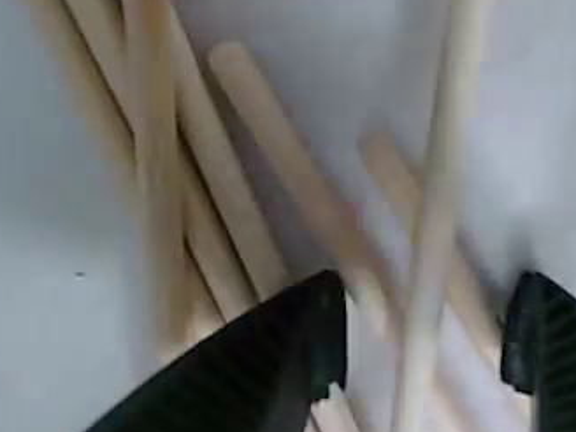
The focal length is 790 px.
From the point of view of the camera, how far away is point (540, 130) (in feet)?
0.373

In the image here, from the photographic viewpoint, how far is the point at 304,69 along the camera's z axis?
0.114 metres

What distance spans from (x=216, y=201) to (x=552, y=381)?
0.056m

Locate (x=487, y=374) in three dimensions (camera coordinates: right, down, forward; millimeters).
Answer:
(34, 27, 134)

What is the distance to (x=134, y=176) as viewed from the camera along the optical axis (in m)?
0.123

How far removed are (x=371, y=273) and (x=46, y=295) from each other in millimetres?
52

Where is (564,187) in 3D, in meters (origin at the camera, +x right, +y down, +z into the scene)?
(0.042, -0.004, 0.117)

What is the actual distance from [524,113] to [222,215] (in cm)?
4.9

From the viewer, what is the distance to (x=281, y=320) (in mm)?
116

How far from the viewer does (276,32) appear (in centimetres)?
11.2

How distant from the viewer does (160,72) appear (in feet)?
0.376

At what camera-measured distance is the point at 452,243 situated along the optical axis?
0.122m

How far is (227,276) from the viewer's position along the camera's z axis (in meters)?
0.129

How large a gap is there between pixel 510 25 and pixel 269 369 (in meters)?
0.058

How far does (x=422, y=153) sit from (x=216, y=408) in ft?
0.153

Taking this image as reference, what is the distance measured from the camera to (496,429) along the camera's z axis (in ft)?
0.452

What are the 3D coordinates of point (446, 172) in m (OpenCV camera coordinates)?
(0.024, -0.006, 0.117)
